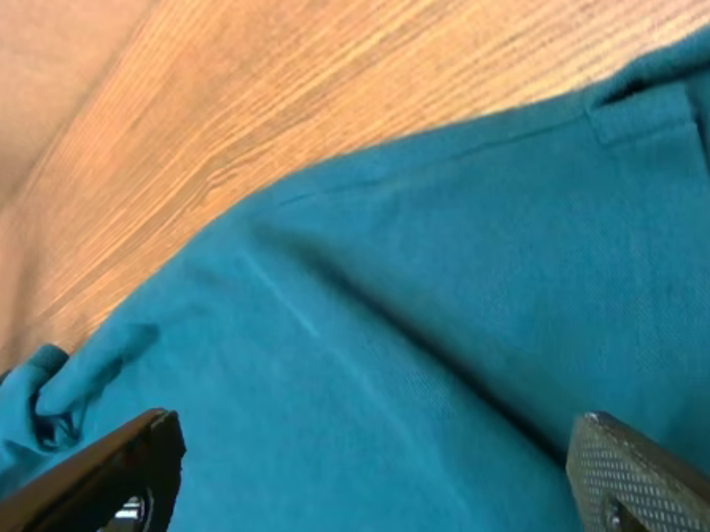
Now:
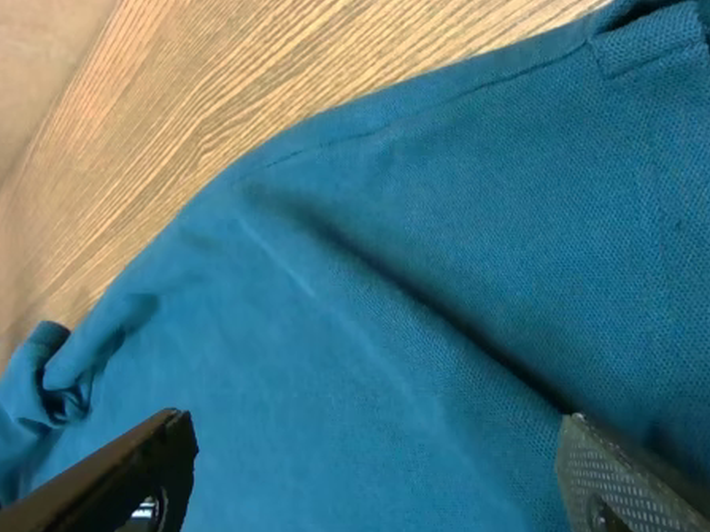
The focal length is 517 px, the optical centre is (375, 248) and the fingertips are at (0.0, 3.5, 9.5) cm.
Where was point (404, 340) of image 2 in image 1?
[405, 385]
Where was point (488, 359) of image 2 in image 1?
[486, 407]
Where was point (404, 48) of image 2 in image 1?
[412, 103]
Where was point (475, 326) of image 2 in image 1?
[474, 374]
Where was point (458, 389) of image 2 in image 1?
[456, 436]
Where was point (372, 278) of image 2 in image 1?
[375, 322]
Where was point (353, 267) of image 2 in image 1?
[357, 310]
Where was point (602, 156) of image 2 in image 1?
[599, 219]
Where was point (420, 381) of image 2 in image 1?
[419, 426]
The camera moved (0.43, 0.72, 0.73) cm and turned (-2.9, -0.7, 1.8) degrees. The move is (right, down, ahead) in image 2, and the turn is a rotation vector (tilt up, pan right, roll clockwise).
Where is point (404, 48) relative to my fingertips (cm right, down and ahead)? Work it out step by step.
In image 1: (412, 103)
Lens distortion: small
Without the rotation = (412, 103) rotated by (2.9, 0.7, -1.8) degrees = (414, 73)
Disparity in y = 73 − 48 = 25 px
Pixels from centre = 73 − 248 = -175 px
Depth = (focal length × move down − pixels from centre × move ahead) / disparity = (517 × 0.72 − (-175) × 0.73) / 25 = (372.24 − (-127.75)) / 25 = 499.99 / 25 = 20.0 cm
Right of the camera = (x − centre x) × depth / focal length = (404 − 375) × 20.0 / 517 = 1.1 cm
Down from the camera = (y − centre y) × depth / focal length = (48 − 248) × 20.0 / 517 = -7.7 cm
Offset = (right, down, depth) − fingertips = (1.1, -7.7, 20.0) − (0.0, 3.5, 9.5) = (1.1, -11.2, 10.5) cm
If I closed now, would that point be between the fingertips? no
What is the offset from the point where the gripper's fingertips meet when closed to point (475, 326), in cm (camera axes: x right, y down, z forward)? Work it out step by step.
In image 1: (474, 374)
Lens distortion: small
Without the rotation = (474, 374) rotated by (2.9, 0.7, -1.8) degrees = (483, 344)
Disparity in y = 344 − 326 = 18 px
Pixels from centre = 344 − 248 = 96 px
Depth = (focal length × move down − pixels from centre × move ahead) / disparity = (517 × 0.72 − 96 × 0.73) / 18 = (372.24 − 70.08) / 18 = 302.16 / 18 = 16.8 cm
Right of the camera = (x − centre x) × depth / focal length = (475 − 375) × 16.8 / 517 = 3.2 cm
Down from the camera = (y − centre y) × depth / focal length = (326 − 248) × 16.8 / 517 = 2.5 cm
Offset = (right, down, depth) − fingertips = (3.2, 2.5, 16.8) − (0.0, 3.5, 9.5) = (3.2, -1.0, 7.3) cm
If I closed now, would that point be between the fingertips? no
